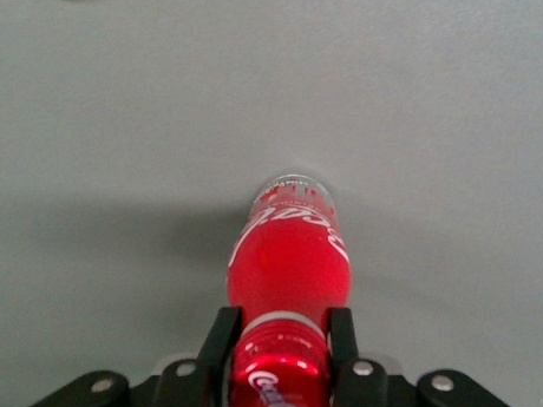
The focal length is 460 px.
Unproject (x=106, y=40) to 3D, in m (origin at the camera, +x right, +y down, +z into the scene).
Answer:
(-0.098, -0.098, 0.274)

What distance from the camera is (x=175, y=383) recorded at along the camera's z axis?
4.23 inches

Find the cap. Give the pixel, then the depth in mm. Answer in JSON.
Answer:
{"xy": [280, 387], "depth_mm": 114}

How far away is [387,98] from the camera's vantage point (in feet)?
0.907

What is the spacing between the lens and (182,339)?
32.4 cm

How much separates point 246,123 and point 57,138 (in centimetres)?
11.8

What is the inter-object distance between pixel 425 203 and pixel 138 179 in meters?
0.186

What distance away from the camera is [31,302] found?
0.321 meters

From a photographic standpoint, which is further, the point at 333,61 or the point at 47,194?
the point at 47,194

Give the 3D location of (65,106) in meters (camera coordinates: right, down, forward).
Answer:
(-0.126, -0.060, 0.285)

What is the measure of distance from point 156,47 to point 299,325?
210 millimetres

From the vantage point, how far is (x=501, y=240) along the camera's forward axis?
298 millimetres

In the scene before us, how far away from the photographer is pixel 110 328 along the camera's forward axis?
1.064 feet

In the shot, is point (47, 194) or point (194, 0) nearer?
point (194, 0)

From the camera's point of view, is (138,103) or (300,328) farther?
(138,103)

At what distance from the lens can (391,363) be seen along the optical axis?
322 millimetres

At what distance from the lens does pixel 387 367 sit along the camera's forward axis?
1.056 ft

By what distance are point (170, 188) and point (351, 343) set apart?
0.651 feet
